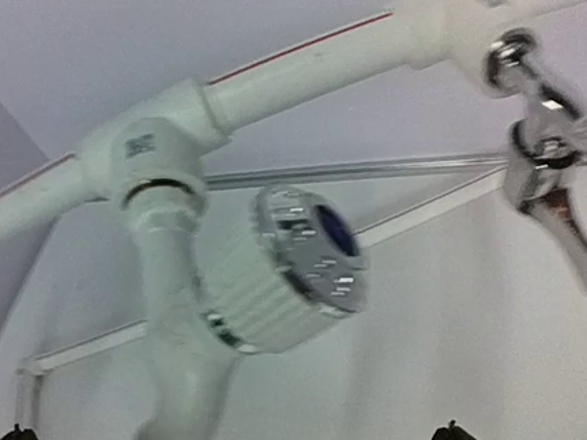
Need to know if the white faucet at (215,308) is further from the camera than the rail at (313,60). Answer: no
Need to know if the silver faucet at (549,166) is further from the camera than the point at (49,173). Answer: no
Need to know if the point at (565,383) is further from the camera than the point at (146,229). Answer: yes
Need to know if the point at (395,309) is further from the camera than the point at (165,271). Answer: yes
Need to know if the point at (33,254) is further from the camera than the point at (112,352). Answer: yes
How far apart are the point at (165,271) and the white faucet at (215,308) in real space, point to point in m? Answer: around 0.024 m
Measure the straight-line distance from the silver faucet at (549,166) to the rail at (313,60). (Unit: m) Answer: around 0.104 m
